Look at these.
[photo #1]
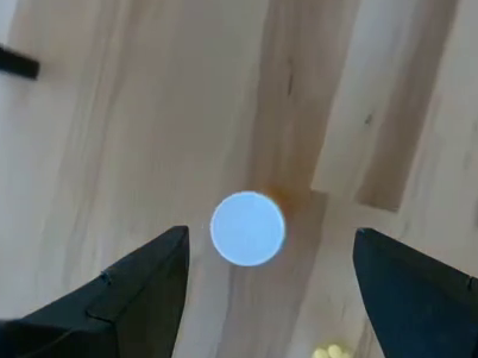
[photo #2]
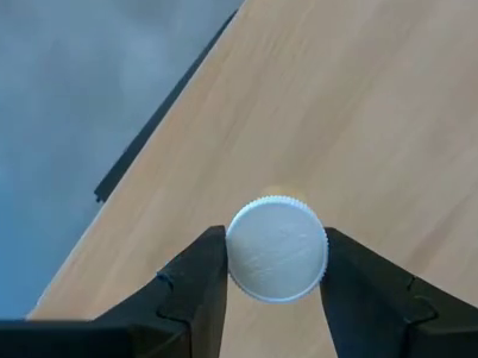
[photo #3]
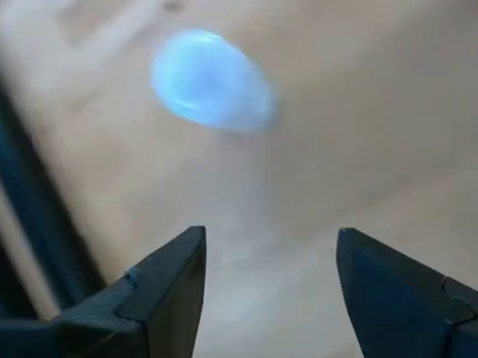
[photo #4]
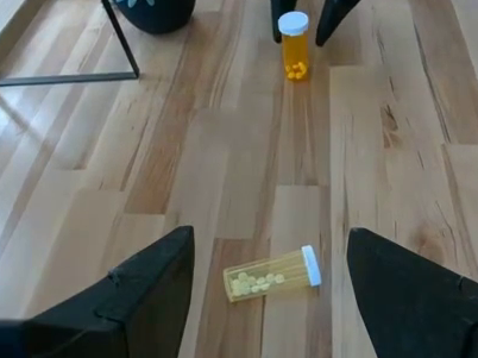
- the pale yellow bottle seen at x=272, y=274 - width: 0.025 m
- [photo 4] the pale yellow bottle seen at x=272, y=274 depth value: 0.273 m
